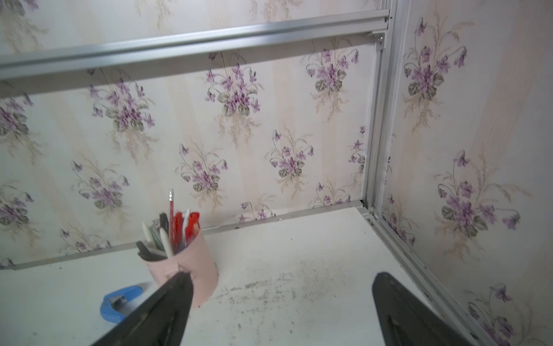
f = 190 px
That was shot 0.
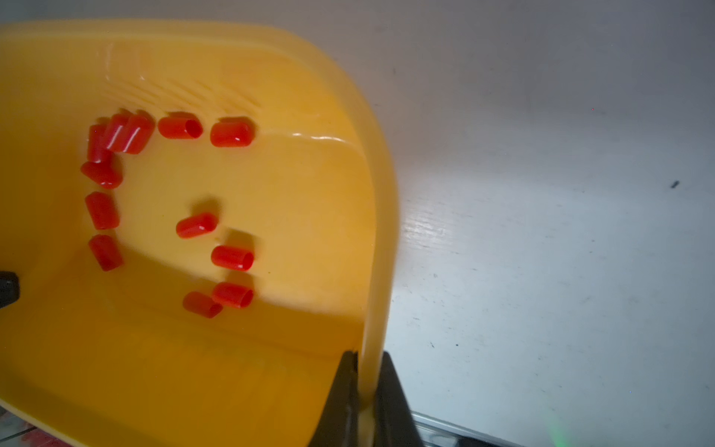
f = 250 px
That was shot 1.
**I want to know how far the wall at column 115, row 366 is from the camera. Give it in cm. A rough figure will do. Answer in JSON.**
{"estimate_cm": 15}

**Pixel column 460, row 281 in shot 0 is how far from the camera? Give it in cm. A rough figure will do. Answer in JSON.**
{"estimate_cm": 32}

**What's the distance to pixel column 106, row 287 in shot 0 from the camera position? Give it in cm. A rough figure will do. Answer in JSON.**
{"estimate_cm": 38}

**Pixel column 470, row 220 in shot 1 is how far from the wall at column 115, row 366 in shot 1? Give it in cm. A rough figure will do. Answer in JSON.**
{"estimate_cm": 22}

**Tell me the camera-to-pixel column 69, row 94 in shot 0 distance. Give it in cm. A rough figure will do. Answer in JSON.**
{"estimate_cm": 37}

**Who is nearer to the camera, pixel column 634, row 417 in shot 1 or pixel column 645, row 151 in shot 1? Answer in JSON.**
{"estimate": "pixel column 645, row 151 in shot 1"}

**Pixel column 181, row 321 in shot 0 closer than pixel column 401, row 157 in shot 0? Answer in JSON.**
{"estimate": true}

